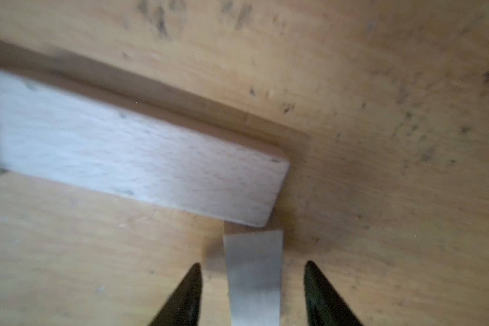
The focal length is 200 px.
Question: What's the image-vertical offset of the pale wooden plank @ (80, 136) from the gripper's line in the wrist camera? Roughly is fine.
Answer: Shift 7 centimetres up to line up.

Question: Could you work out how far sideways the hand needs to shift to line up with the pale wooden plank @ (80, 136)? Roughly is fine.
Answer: 5 centimetres to the left to line up with the pale wooden plank @ (80, 136).

